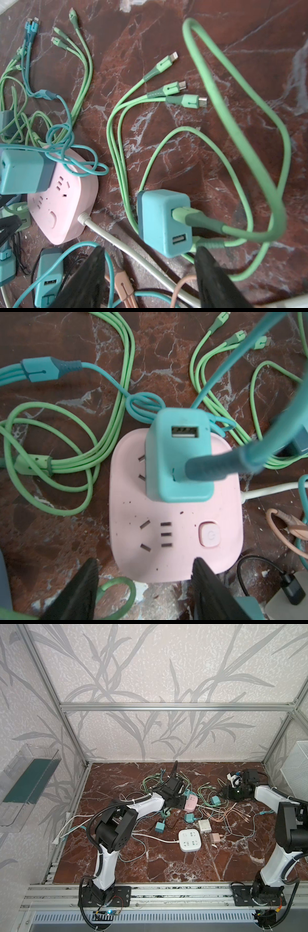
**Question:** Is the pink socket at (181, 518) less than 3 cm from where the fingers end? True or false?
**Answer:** false

